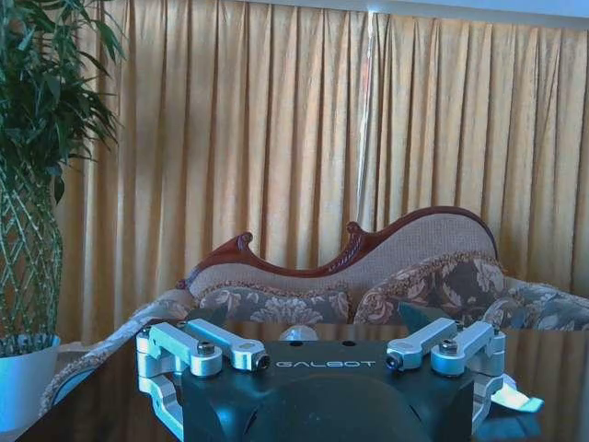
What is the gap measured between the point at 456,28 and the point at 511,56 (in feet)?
1.441

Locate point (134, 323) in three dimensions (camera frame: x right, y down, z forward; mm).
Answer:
(-569, 346, 1280)

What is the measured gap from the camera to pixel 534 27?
8.210ft

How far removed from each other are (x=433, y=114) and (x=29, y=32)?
2273 millimetres

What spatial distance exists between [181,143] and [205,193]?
0.360 meters

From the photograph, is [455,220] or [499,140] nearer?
[455,220]

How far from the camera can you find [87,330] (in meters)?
2.348

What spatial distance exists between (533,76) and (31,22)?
3.005 m

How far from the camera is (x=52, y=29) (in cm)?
171.0

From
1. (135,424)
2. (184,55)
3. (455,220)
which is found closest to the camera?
(135,424)

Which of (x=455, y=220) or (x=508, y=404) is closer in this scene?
(x=508, y=404)

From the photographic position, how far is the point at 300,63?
2374 millimetres

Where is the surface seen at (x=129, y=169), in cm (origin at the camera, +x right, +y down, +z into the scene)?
(-106.9, -36.1, 232.5)

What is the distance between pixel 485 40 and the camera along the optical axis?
2478 millimetres

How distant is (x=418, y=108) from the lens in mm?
2475

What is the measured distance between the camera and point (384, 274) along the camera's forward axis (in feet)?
6.019

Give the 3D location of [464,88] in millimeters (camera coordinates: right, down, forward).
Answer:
(1169, -949, 2490)

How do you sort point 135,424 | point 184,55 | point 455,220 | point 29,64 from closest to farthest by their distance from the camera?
point 135,424 < point 29,64 < point 455,220 < point 184,55

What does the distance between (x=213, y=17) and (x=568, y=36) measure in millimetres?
2448

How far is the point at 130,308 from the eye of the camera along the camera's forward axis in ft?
7.756

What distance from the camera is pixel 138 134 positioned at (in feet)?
7.606

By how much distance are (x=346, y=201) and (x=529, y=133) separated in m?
1.394

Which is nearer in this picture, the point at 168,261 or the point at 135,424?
the point at 135,424
